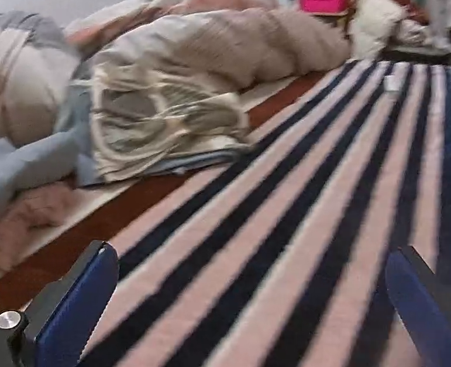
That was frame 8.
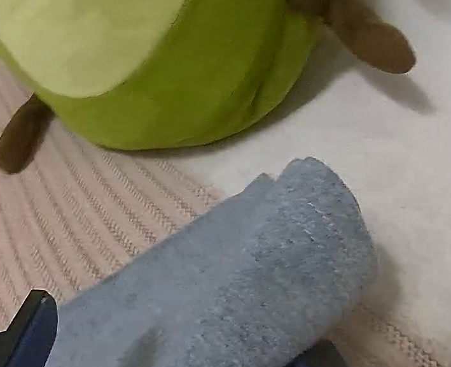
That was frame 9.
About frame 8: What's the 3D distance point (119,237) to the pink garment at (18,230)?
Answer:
13.9 cm
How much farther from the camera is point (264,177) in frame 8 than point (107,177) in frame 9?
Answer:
33.0 cm
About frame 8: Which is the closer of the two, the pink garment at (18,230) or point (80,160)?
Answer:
the pink garment at (18,230)
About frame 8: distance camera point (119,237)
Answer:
45.1 cm
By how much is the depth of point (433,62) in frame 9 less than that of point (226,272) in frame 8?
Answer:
18.4 cm
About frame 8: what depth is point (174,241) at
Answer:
44.0 cm
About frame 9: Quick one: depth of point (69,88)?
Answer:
22.5 cm
